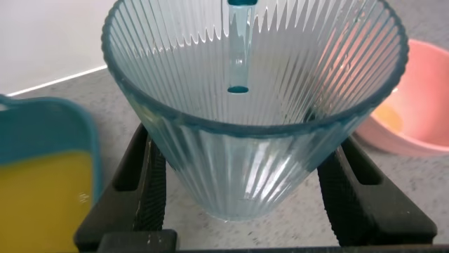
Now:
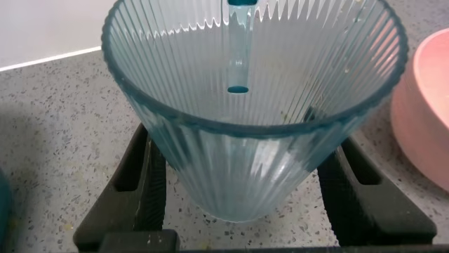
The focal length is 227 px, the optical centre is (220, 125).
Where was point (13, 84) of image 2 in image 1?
[73, 90]
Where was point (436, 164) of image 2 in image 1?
[363, 129]
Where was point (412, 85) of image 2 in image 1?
hidden
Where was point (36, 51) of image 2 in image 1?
[87, 64]
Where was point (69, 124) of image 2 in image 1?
[122, 117]
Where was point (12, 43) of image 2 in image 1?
[72, 60]
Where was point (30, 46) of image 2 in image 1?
[83, 61]
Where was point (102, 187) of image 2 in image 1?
hidden
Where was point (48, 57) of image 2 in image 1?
[95, 68]
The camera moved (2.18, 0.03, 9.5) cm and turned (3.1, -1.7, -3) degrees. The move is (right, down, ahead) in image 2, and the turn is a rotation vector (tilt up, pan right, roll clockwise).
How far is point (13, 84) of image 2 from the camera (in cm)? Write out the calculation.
In image 1: (73, 90)
Lens distortion: small
Without the rotation = (73, 90) rotated by (-3.1, 1.7, 3) degrees = (85, 96)
Disparity in x = 85 - 13 = 72 px
Pixels from centre = 85 - 220 = -135 px
Depth = (focal length * move right - pixels from centre * move ahead) / disparity = (227 * 2.18 - (-135) * 9.5) / 72 = (494.86 - (-1282.5)) / 72 = 1777.36 / 72 = 24.7 cm
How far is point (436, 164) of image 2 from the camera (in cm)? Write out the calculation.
In image 1: (363, 129)
Lens distortion: small
Without the rotation = (363, 129) rotated by (-3.1, 1.7, 3) degrees = (372, 149)
Disparity in x = 372 - 436 = -64 px
Pixels from centre = 372 - 220 = 152 px
Depth = (focal length * move right - pixels from centre * move ahead) / disparity = (227 * 2.18 - 152 * 9.5) / (-64) = (494.86 - 1444) / (-64) = -949.14 / (-64) = 14.8 cm
